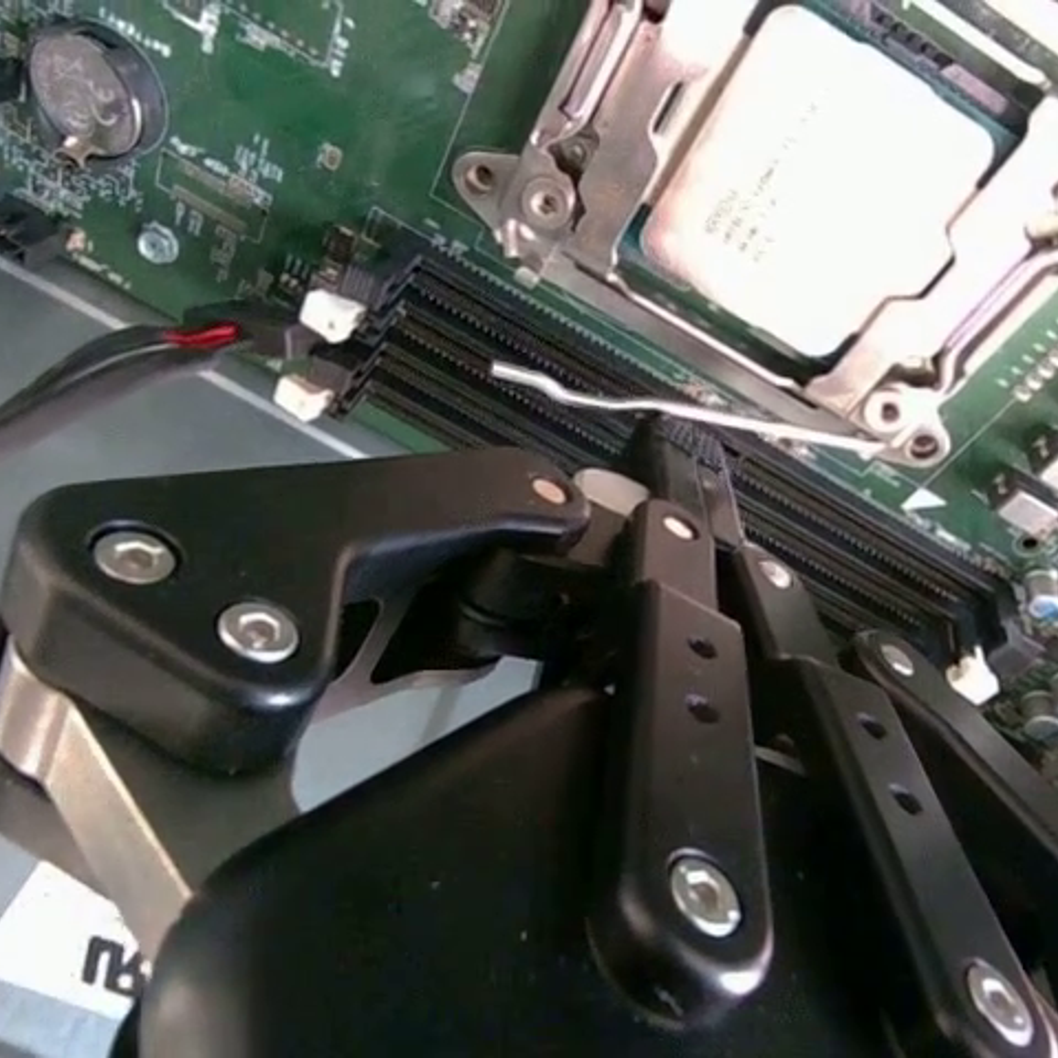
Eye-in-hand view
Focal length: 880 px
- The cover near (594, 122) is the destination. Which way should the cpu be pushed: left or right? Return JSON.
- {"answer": "left"}
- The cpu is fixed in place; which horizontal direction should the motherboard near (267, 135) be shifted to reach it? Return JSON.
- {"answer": "right"}
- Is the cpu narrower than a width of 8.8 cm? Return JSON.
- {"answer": true}
